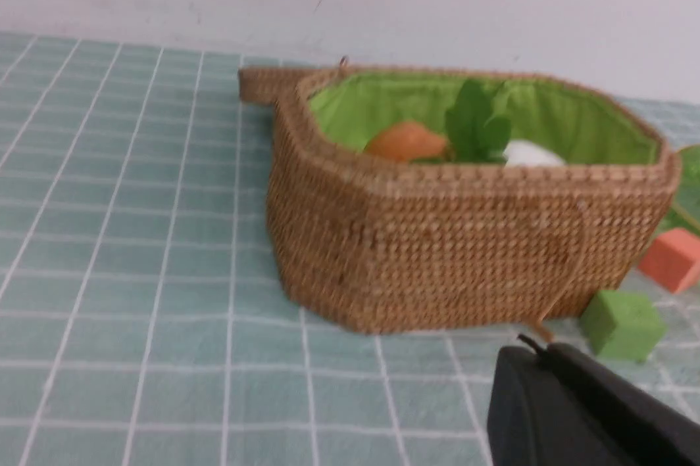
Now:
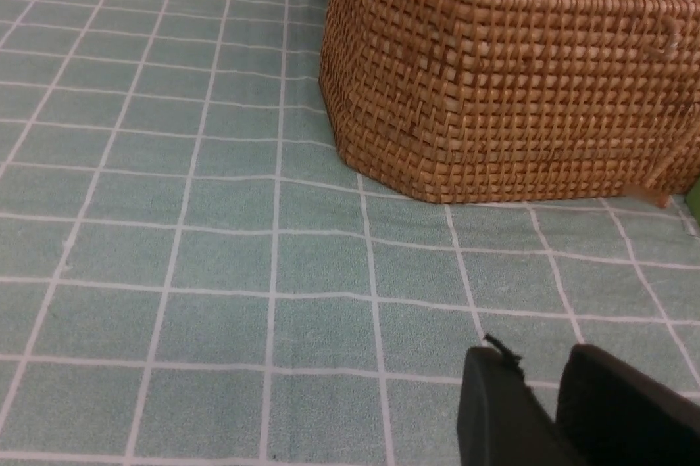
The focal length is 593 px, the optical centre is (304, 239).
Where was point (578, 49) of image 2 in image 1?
[468, 224]
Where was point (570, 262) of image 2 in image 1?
[479, 386]
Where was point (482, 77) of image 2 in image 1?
[393, 246]
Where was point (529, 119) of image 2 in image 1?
[436, 272]
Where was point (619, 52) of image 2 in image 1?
[501, 224]
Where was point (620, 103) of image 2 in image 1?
[509, 257]
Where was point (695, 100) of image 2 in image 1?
[572, 252]
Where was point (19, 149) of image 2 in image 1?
[1, 297]
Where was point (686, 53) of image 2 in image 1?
[557, 221]
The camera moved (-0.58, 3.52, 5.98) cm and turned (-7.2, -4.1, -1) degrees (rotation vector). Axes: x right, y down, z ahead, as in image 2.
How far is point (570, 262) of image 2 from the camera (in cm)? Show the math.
Same point in image 1: (479, 386)
Lens distortion: small
With the camera's turn undone = (479, 386) rotated by (7.2, 4.1, 1) degrees = (520, 315)
Shift in y = 315 - 262 = 53 px
Pixels from centre = 315 - 239 = 76 px
Depth = (focal length * move down - pixels from centre * move ahead) / shift = (593 * 3.52 - 76 * 5.98) / 53 = (2087.36 - 454.48) / 53 = 1632.88 / 53 = 30.8 cm
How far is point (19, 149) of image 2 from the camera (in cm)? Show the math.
Same point in image 1: (1, 297)
Lens distortion: small
With the camera's turn undone = (1, 297) rotated by (7.2, 4.1, 1) degrees = (53, 217)
Shift in y = 217 - 149 = 68 px
Pixels from centre = 217 - 239 = -22 px
Depth = (focal length * move down - pixels from centre * move ahead) / shift = (593 * 3.52 - (-22) * 5.98) / 68 = (2087.36 - (-131.56)) / 68 = 2218.92 / 68 = 32.6 cm
